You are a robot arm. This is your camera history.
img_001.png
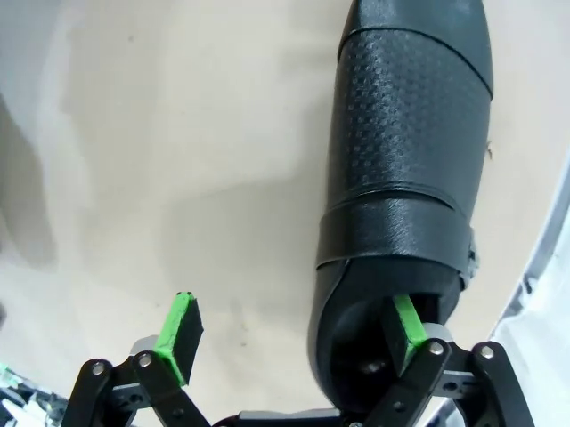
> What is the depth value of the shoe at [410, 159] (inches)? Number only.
4.6
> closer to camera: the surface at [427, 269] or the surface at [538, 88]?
surface at [427, 269]
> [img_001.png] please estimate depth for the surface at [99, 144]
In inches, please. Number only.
7.7
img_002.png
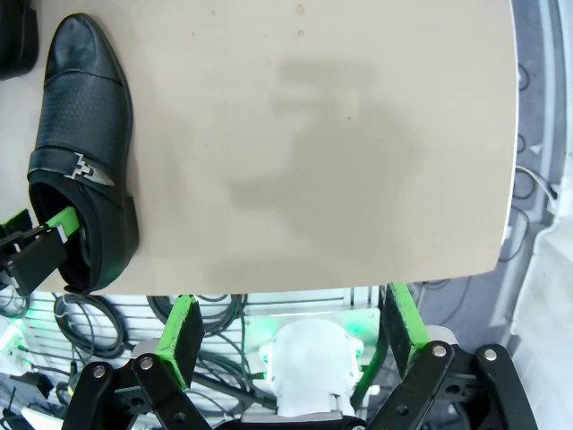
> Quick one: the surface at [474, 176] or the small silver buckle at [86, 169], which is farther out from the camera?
surface at [474, 176]
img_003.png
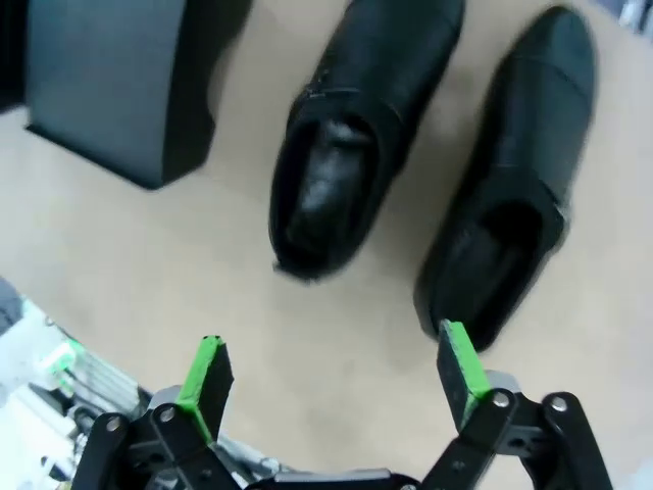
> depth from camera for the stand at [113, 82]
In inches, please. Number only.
9.2
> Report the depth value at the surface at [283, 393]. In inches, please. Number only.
15.1
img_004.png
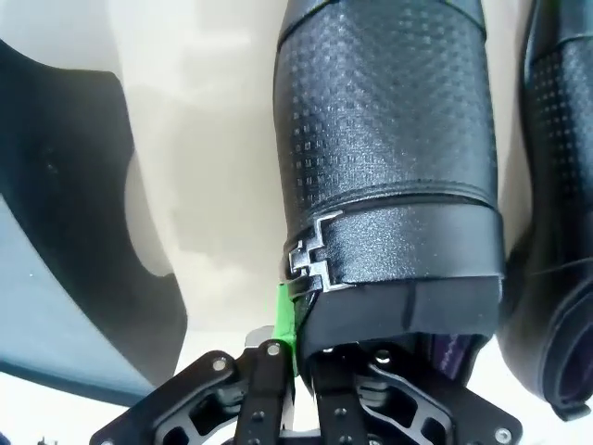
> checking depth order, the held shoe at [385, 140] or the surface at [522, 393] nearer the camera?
held shoe at [385, 140]
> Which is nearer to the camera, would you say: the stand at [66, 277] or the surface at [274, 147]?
stand at [66, 277]
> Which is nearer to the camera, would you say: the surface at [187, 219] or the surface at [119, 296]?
surface at [119, 296]
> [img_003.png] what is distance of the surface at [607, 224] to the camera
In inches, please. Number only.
10.1
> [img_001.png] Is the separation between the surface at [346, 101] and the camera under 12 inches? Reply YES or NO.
YES
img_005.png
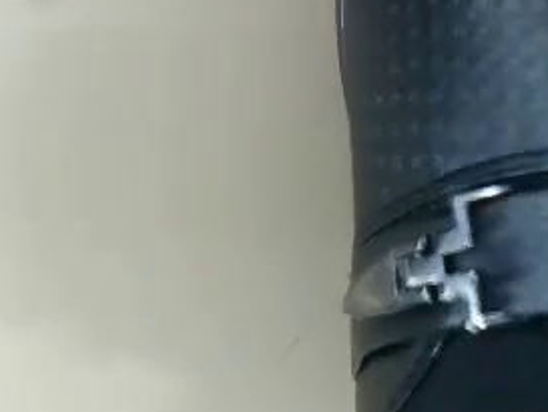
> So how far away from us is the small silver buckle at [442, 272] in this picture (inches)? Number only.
4.7
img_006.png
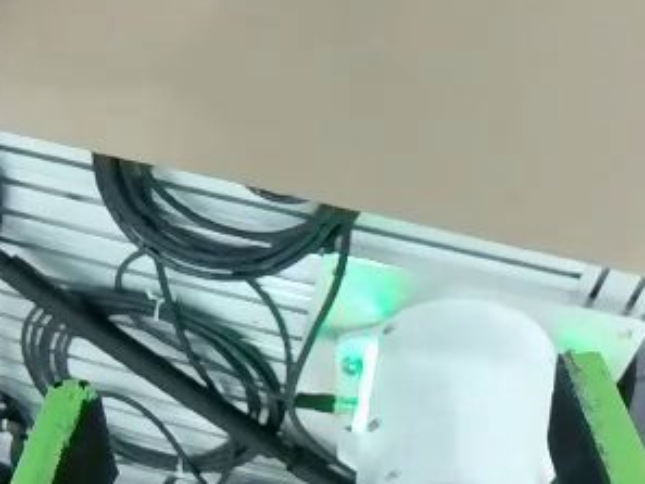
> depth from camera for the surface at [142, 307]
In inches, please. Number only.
23.6
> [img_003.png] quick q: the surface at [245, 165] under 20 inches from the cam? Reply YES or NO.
YES
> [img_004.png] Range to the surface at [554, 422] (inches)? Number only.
12.5
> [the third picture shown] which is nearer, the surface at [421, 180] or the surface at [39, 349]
surface at [421, 180]
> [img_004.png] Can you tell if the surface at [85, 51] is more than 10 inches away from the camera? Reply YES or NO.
NO
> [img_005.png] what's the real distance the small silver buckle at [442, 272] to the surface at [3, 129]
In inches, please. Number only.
5.1
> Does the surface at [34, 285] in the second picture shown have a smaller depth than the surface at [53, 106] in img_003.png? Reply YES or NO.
YES
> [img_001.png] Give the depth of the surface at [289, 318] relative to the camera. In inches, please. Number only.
9.8
